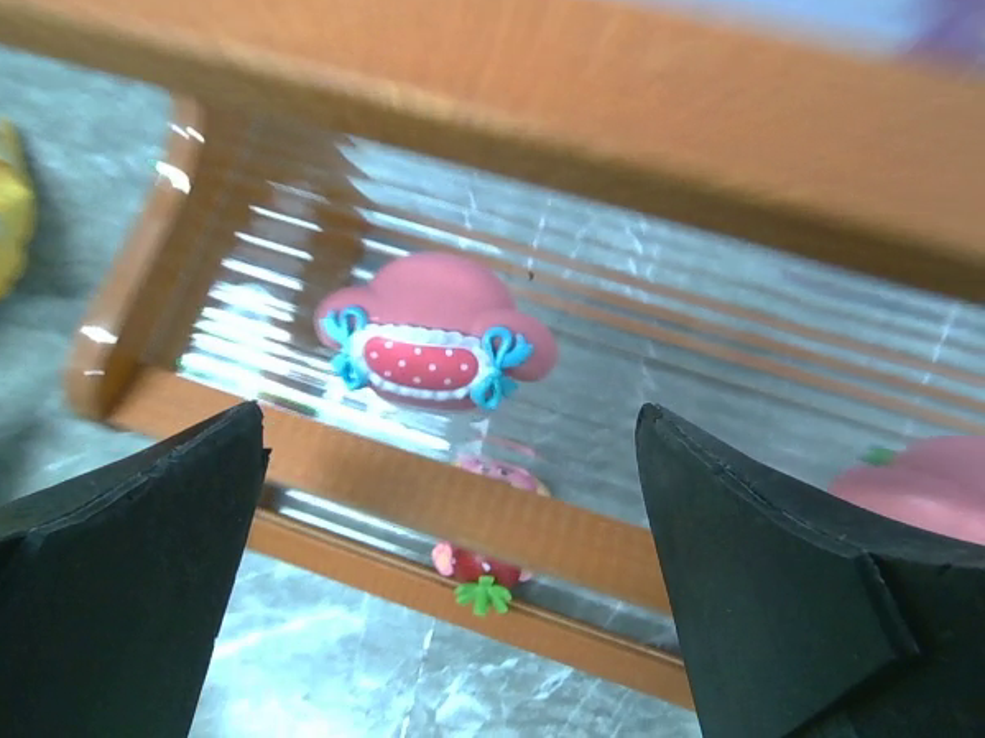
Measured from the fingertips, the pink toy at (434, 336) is 2.1cm away.
